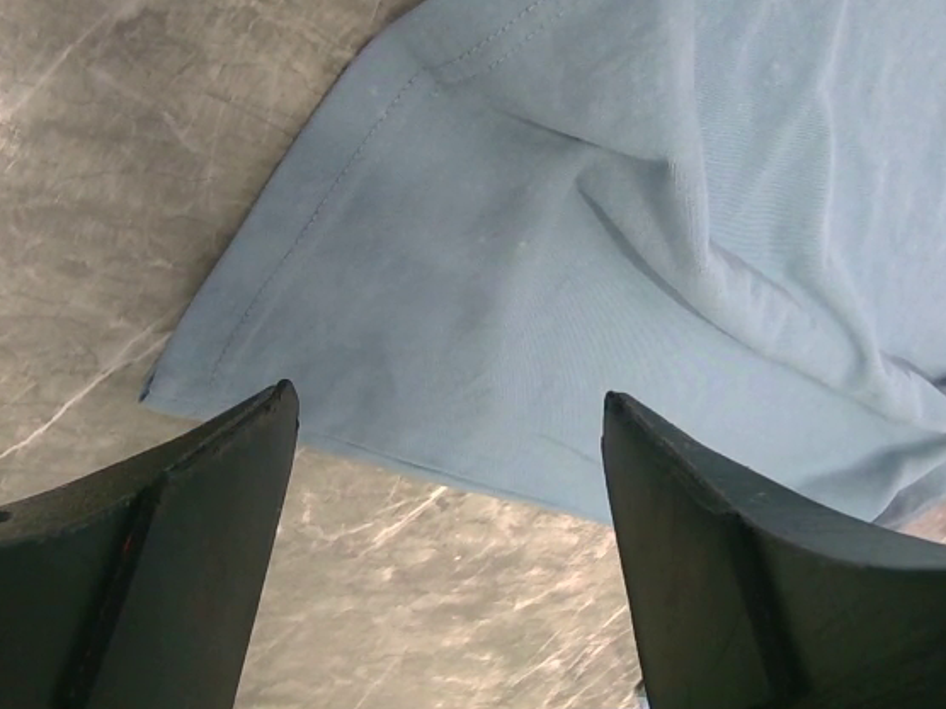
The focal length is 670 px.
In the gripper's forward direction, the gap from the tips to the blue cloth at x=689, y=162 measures 8.4 centimeters.
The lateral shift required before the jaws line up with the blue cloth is 6.9 centimeters right.
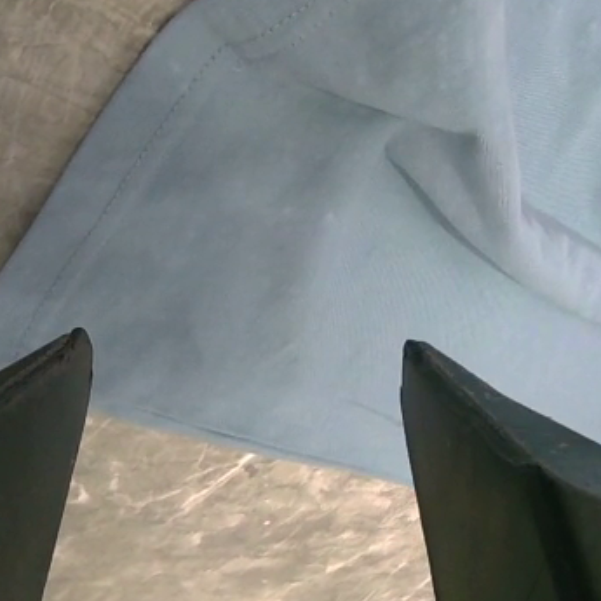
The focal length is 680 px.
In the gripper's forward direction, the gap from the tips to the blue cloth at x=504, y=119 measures 8.0 centimeters.
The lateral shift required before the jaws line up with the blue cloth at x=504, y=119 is 7.3 centimeters right.
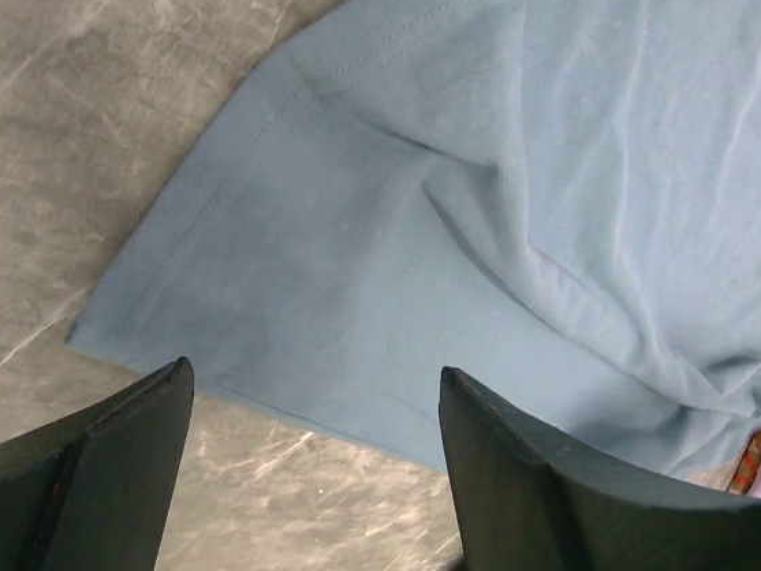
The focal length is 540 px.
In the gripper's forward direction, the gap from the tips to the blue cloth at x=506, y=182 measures 8.7 centimeters.
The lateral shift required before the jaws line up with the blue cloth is 7.0 centimeters right.
